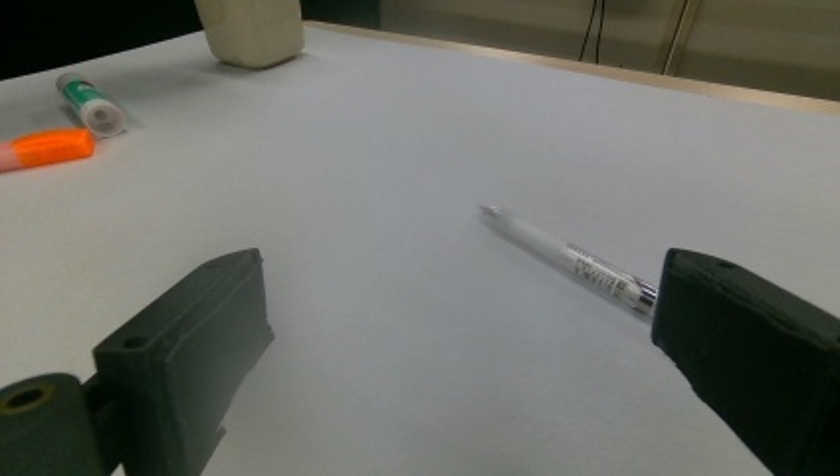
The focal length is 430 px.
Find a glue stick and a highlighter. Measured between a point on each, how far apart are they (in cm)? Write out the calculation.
Glue stick: at (98, 112), depth ≈ 31.2 cm
Highlighter: at (56, 145), depth ≈ 28.8 cm
Difference in the image plane ≈ 3.1 cm
Depth difference = 31.2 − 28.8 = 2.4 cm
Straight-line distance = √(difference in the image plane² + depth difference²) = √(3.1² + 2.4²) = 3.9 cm
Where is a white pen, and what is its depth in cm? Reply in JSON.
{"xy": [617, 282], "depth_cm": 17.9}
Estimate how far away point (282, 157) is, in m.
0.289
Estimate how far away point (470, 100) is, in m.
0.354
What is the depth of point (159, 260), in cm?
21.1
